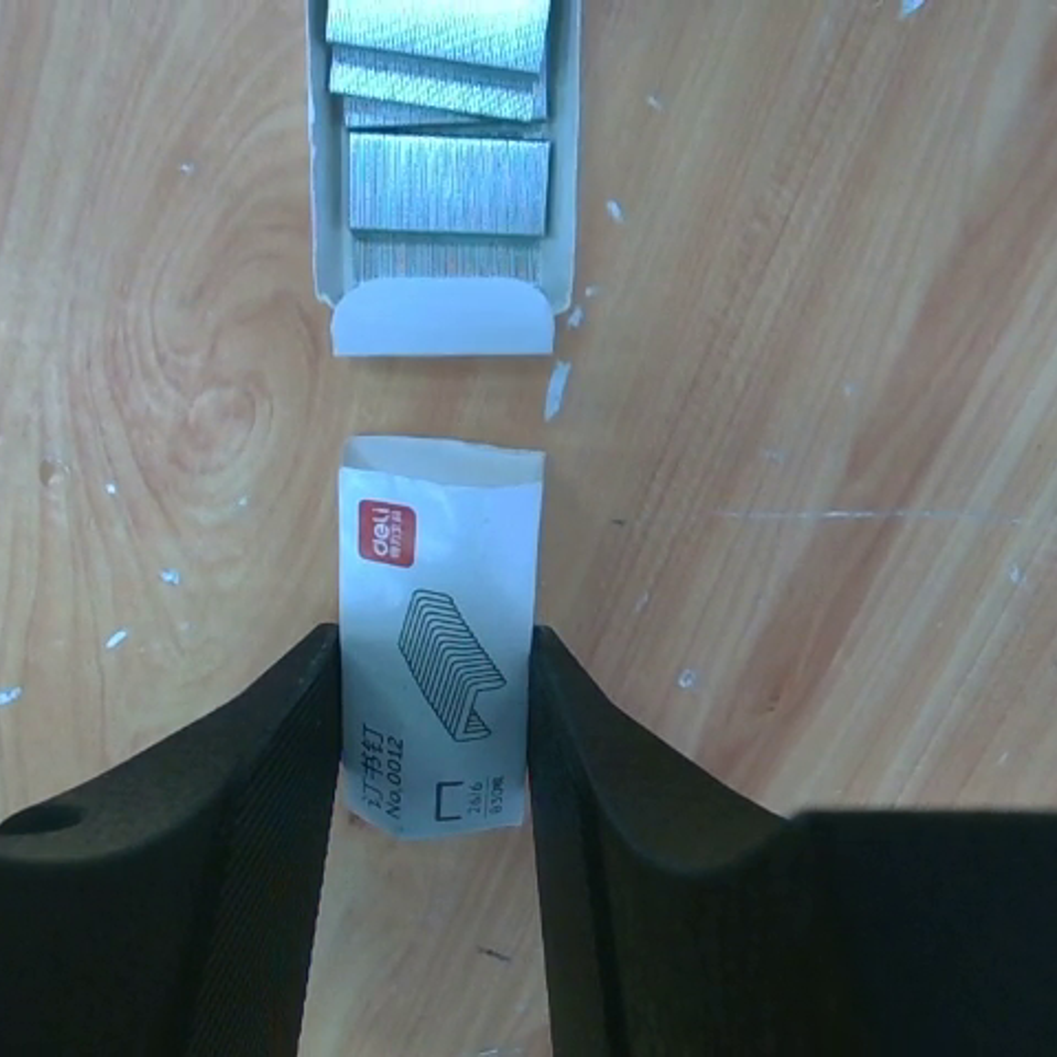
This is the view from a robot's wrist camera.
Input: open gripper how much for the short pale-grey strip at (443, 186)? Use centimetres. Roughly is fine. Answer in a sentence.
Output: Side to side, the width of the short pale-grey strip at (443, 186) is about 1cm.
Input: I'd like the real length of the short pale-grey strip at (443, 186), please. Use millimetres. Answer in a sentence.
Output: Based on the photo, the length of the short pale-grey strip at (443, 186) is estimated at 25mm.
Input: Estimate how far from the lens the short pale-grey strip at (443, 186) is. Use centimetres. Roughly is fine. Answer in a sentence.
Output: The short pale-grey strip at (443, 186) appears at a camera distance of 12cm.
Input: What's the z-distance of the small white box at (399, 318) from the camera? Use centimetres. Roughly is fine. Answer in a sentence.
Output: From where the picture was taken, the small white box at (399, 318) is about 12cm away.
